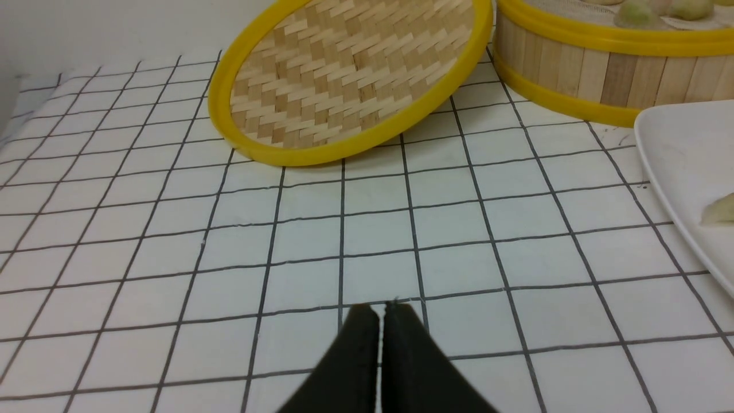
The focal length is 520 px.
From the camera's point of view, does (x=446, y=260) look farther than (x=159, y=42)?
No

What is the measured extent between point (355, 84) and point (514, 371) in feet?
0.94

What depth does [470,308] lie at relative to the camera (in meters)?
0.29

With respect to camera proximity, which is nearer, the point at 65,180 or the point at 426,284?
the point at 426,284

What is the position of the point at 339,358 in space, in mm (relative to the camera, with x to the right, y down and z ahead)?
(-5, 25, 90)

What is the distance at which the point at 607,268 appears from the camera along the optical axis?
11.84 inches

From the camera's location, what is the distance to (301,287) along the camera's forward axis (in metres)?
0.31

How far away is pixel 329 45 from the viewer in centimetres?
48.8

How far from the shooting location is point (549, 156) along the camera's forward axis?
0.38 metres

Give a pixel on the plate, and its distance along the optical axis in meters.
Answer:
(682,154), 0.355 meters

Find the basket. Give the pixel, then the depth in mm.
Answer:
[579, 75], 387 mm

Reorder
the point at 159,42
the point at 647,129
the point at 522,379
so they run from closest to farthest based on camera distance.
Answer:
the point at 522,379 < the point at 647,129 < the point at 159,42

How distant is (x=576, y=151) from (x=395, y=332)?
327mm

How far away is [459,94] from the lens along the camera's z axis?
0.46 meters

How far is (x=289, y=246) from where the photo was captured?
13.39 inches

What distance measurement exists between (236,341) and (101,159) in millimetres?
248

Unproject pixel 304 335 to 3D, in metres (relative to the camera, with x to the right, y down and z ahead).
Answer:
(-0.036, 0.068, 0.286)

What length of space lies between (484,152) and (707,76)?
0.16 m

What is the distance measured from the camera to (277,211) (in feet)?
1.21
